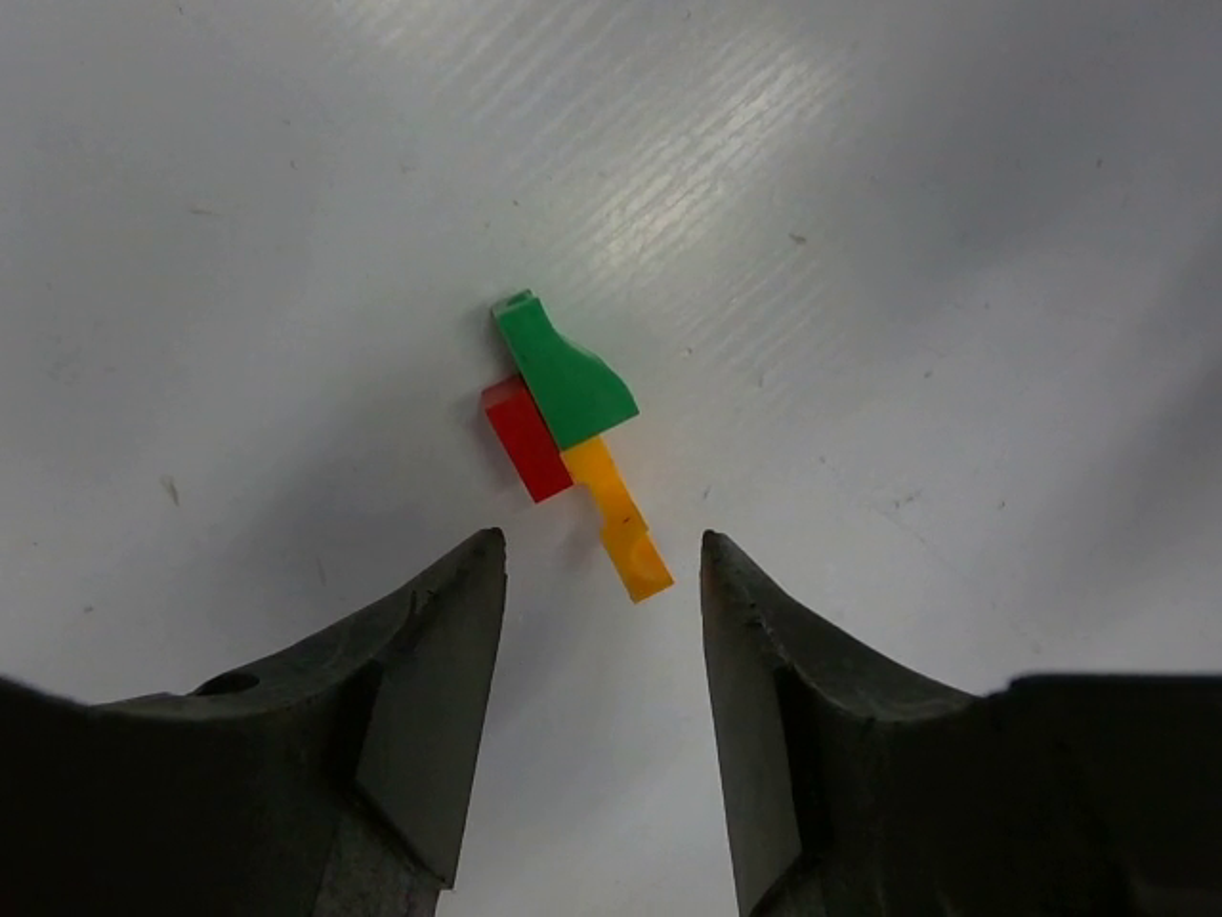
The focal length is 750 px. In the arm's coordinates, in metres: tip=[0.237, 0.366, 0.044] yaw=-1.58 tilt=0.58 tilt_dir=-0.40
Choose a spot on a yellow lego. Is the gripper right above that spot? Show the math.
Yellow lego: at (631, 545)
Spot straight below the gripper: (587, 519)
Offset right in the picture ~ 0.008 m
Offset up in the picture ~ -0.005 m
Picture right, in the arm's axes = (cos(yaw), sin(yaw)) = (cos(-1.58), sin(-1.58)) = (-0.009, -1.000)
Picture up, in the arm's axes = (-sin(yaw), cos(yaw)) = (1.000, -0.009)
Move = offset right * picture right + offset up * picture up = 0.008 * (-0.009, -1.000) + (-0.005) * (1.000, -0.009) = (-0.005, -0.008) m
New position = tip + move = (0.237, 0.366) + (-0.005, -0.008) = (0.232, 0.358) m
Distance to move = sqrt((-0.005)**2 + (-0.008)**2) = 0.009 m
Lined up (within 0.02 m)? 0.009 < 0.02, so yes
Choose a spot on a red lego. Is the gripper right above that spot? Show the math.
Red lego: at (506, 402)
Spot straight below the gripper: (587, 519)
Offset right in the picture ~ -0.015 m
Offset up in the picture ~ 0.025 m
Picture right, in the arm's axes = (cos(yaw), sin(yaw)) = (cos(-1.58), sin(-1.58)) = (-0.009, -1.000)
Picture up, in the arm's axes = (-sin(yaw), cos(yaw)) = (1.000, -0.009)
Move = offset right * picture right + offset up * picture up = -0.015 * (-0.009, -1.000) + 0.025 * (1.000, -0.009) = (0.025, 0.015) m
New position = tip + move = (0.237, 0.366) + (0.025, 0.015) = (0.262, 0.381) m
Distance to move = sqrt(0.025**2 + 0.015**2) = 0.029 m
Lined up (within 0.02 m)? 0.029 >= 0.02, so no
